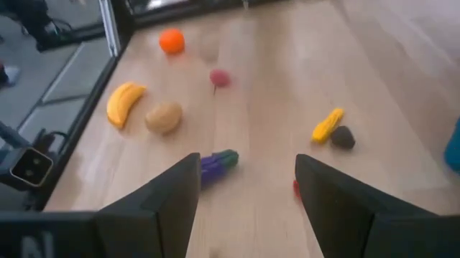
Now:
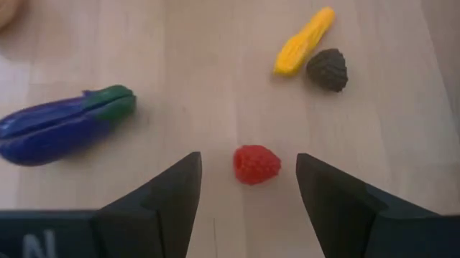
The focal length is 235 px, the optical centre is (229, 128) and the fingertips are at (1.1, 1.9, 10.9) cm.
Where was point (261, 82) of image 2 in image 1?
[304, 147]
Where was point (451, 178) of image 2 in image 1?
[439, 197]
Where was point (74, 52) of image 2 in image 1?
[204, 138]
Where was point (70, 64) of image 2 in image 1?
[201, 144]
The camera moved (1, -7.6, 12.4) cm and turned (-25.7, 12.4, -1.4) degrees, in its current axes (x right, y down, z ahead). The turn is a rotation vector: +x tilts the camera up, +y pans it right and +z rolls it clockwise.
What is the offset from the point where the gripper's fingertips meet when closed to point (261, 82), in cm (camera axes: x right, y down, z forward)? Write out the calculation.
Match in image 1: (304, 147)
Lens distortion: small
With the camera's turn undone = (304, 147) rotated by (25.7, -12.4, 1.4) degrees = (254, 40)
Shift in y = 40 - 82 = -42 px
Pixels from centre = 40 - 128 = -88 px
Depth = (focal length · move down - pixels from centre · move ahead) / shift = (235 · (-7.6) - (-88) · 12.4) / (-42) = (-1786 - (-1091.2)) / (-42) = -694.8 / (-42) = 16.5 cm
Right of the camera = (x - centre x) · depth / focal length = (261 - 229) · 16.5 / 235 = 2.2 cm
Down from the camera = (y - centre y) · depth / focal length = (82 - 128) · 16.5 / 235 = -3.2 cm
From the fingertips = (right, down, depth) - fingertips = (2.2, -3.2, 16.5) - (1.1, 1.9, 10.9) = (1.1, -5.1, 5.6) cm
Between the fingers? no
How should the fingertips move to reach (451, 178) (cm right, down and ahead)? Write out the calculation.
Match in image 1: (439, 197)
Lens distortion: small
With the camera's turn undone = (439, 197) rotated by (25.7, -12.4, 1.4) degrees = (357, 91)
Shift in x = 357 - 451 = -94 px
Pixels from centre = 357 - 229 = 128 px
Depth = (focal length · move right - pixels from centre · move ahead) / shift = (235 · 1 - 128 · 12.4) / (-94) = (235 - 1587.2) / (-94) = -1352.2 / (-94) = 14.4 cm
Right of the camera ≈ 13.9 cm
Down from the camera ≈ 3.2 cm
From the fingertips = (right, down, depth) - fingertips = (13.9, 3.2, 14.4) - (1.1, 1.9, 10.9) = (12.8, 1.3, 3.5) cm
Between the fingers? no
